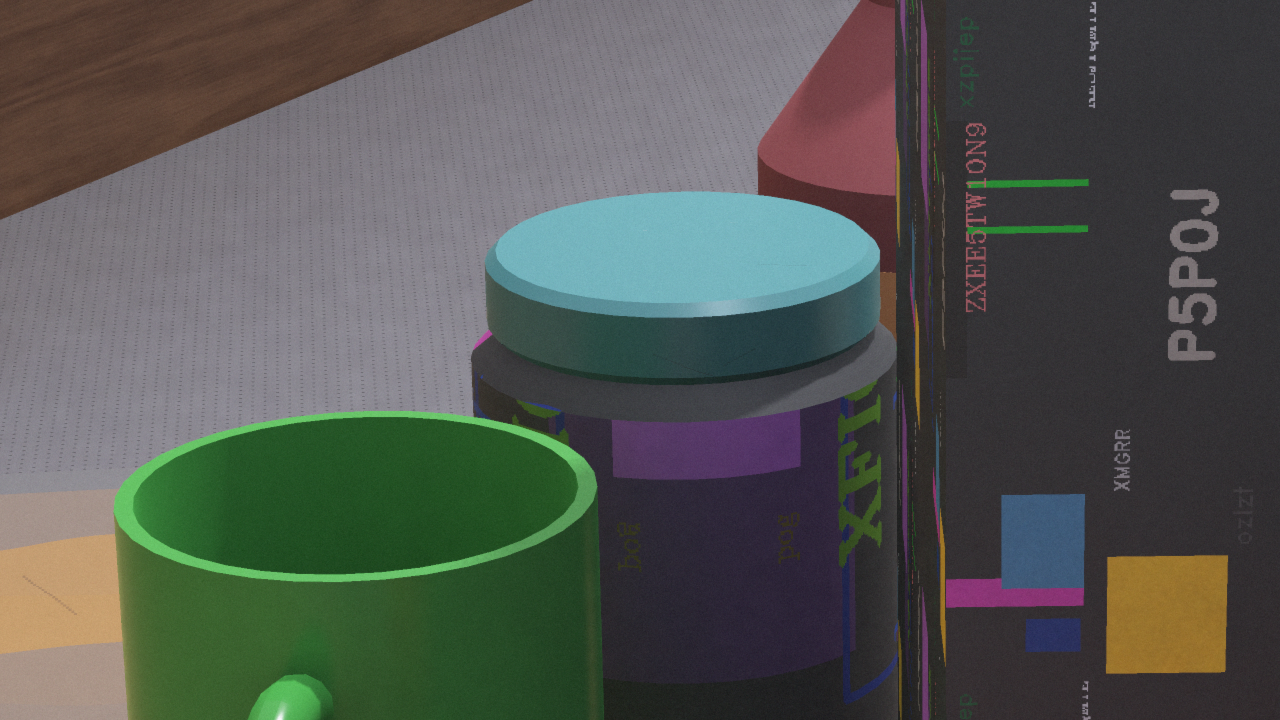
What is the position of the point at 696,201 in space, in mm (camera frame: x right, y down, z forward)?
(10, -29, 776)

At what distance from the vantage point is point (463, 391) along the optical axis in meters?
3.649

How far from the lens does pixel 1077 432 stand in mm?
518

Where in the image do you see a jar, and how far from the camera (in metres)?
(715, 443), 0.722 metres

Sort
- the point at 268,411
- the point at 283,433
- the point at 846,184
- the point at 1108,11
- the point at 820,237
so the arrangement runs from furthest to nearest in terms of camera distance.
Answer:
the point at 268,411 > the point at 846,184 > the point at 820,237 > the point at 283,433 > the point at 1108,11

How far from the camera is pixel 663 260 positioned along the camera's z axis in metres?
0.742

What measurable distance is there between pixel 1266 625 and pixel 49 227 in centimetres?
368.5

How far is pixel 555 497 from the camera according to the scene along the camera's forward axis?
0.685 meters

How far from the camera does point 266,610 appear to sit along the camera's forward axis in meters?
0.634

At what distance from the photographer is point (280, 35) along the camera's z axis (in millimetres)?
4545

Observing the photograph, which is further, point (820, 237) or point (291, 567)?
point (820, 237)

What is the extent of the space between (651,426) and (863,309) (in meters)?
0.046

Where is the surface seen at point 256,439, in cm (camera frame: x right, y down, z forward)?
(-6.4, 1.3, 69.6)

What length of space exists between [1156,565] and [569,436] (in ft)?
0.716

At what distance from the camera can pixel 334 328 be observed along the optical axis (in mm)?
3824

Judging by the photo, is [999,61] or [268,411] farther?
[268,411]

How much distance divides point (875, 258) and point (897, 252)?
0.033 m

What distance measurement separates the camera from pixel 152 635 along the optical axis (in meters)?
0.650
